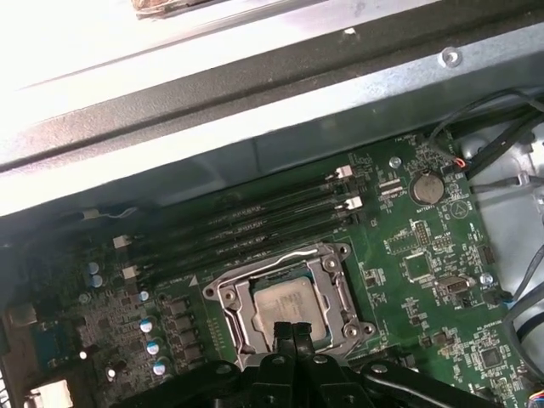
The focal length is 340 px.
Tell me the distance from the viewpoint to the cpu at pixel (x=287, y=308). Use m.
0.218 m.
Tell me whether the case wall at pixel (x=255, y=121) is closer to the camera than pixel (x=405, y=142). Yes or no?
Yes.
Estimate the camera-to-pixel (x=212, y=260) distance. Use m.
0.226 m.
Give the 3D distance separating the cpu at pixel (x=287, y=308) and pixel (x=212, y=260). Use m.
0.059 m.
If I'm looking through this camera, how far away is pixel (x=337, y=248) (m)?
0.226 m.
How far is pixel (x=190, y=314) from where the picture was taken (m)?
0.224 m.
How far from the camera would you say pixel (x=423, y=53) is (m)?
0.081 m.
